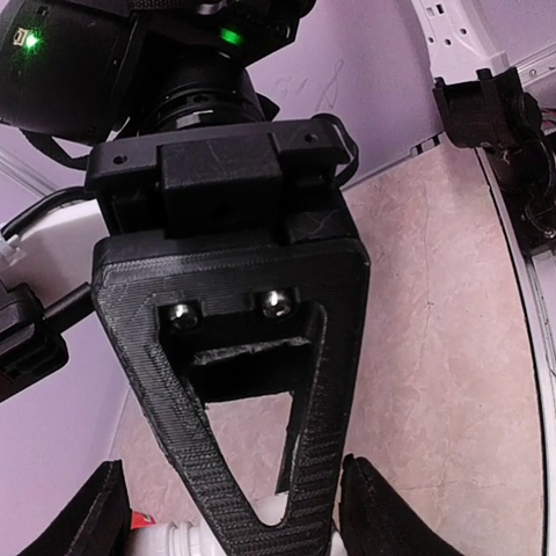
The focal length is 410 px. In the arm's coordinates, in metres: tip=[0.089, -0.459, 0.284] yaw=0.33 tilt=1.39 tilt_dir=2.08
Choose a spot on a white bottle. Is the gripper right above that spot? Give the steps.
White bottle: pixel (173, 539)
Going straight down, the gripper lands at: (234, 481)
Gap right in the picture: about -0.009 m
Gap up in the picture: about -0.017 m
Picture right, in the arm's axes = (cos(yaw), sin(yaw)) = (cos(0.33), sin(0.33)) = (0.946, 0.324)
Picture up, in the arm's axes = (-sin(yaw), cos(yaw)) = (-0.324, 0.946)
Move = gap right * picture right + gap up * picture up = -0.009 * (0.946, 0.324) + (-0.017) * (-0.324, 0.946) = (-0.003, -0.019) m
Target = tip + move = (0.089, -0.459) + (-0.003, -0.019) = (0.086, -0.478) m
Length of the move = sqrt((-0.003)^2 + (-0.019)^2) = 0.019 m
Lined up (within 0.02 m)? 0.019 < 0.02, so yes
